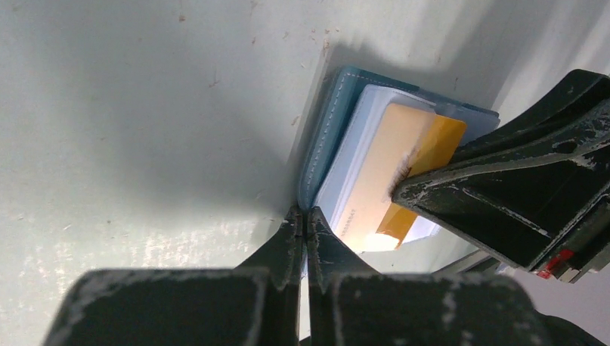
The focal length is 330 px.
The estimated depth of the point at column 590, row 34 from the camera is 0.265m.
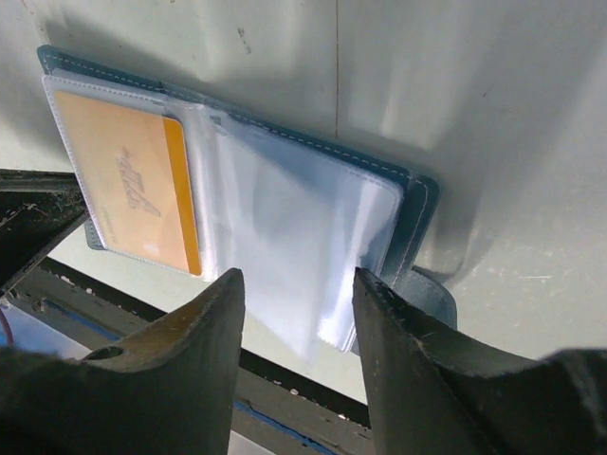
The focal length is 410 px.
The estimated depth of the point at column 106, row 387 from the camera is 0.045m.
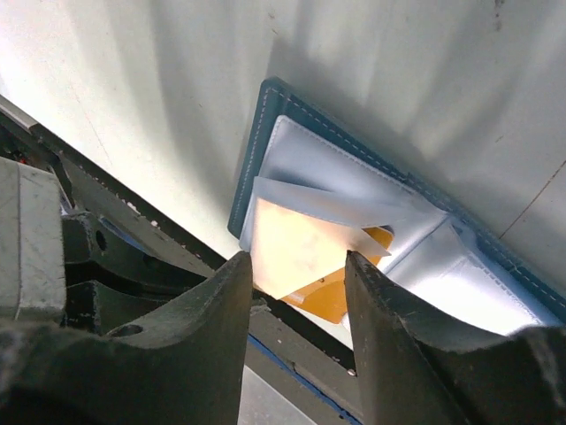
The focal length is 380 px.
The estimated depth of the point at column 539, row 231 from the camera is 0.106m.
